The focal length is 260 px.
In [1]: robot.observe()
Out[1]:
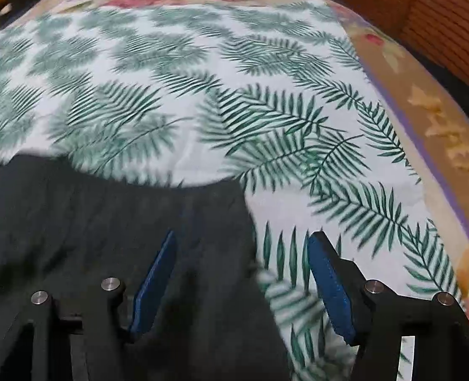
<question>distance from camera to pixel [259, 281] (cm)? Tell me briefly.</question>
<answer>Looks like 18.0 centimetres.</answer>
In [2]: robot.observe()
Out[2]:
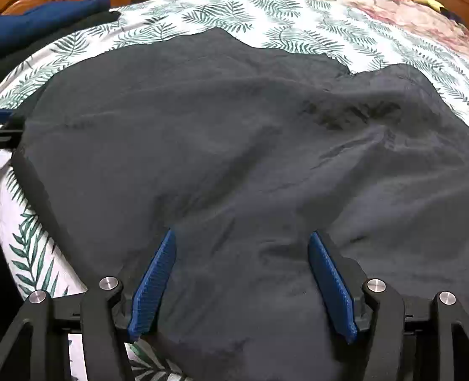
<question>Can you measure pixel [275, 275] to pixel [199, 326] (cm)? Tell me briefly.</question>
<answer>~3.9 centimetres</answer>
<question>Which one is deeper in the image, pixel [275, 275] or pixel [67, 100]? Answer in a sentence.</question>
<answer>It's pixel [67, 100].</answer>
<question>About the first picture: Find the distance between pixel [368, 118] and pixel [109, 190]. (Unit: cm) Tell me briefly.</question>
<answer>31.3 centimetres</answer>
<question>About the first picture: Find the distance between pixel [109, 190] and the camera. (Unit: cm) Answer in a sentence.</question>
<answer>It's roughly 18.5 centimetres from the lens.</answer>
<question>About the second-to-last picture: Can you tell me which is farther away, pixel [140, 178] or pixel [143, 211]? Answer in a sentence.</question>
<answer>Pixel [140, 178], it's more distant.</answer>
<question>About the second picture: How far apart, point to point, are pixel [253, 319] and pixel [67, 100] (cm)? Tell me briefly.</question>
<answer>22.4 centimetres</answer>
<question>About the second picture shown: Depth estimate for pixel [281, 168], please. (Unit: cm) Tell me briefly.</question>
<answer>14.6 centimetres from the camera.</answer>
